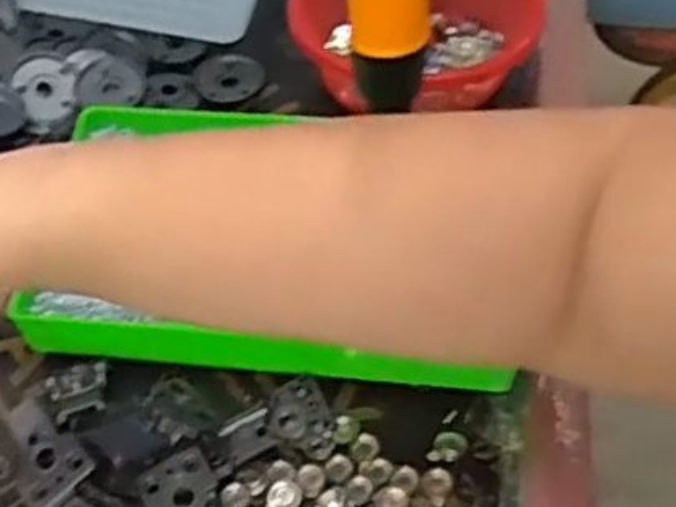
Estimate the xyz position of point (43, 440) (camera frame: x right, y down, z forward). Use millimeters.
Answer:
(-133, 84, 425)

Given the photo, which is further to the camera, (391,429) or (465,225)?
(391,429)

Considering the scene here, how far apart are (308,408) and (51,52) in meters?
0.279

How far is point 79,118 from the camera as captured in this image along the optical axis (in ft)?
1.824

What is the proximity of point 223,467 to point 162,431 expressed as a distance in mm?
33

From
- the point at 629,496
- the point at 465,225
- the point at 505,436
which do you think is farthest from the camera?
the point at 629,496

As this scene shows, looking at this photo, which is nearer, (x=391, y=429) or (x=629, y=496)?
(x=391, y=429)

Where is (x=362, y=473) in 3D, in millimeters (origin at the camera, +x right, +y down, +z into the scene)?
(11, 102, 447)

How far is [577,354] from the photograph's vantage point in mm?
361

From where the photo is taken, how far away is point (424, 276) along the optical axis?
350mm

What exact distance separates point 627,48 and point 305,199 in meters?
0.837

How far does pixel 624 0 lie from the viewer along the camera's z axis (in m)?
1.032

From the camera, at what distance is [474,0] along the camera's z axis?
2.047 ft

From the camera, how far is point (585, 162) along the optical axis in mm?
346

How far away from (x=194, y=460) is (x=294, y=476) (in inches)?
1.83

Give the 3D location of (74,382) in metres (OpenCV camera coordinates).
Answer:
(-0.126, 0.061, 0.453)

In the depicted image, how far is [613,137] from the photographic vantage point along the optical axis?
0.353 metres

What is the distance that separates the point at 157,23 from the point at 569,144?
1.135ft

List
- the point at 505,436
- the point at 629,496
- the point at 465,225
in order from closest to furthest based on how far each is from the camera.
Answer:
the point at 465,225
the point at 505,436
the point at 629,496

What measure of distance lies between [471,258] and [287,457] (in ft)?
0.517

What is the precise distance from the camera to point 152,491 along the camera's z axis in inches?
16.76

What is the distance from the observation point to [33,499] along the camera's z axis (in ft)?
1.357
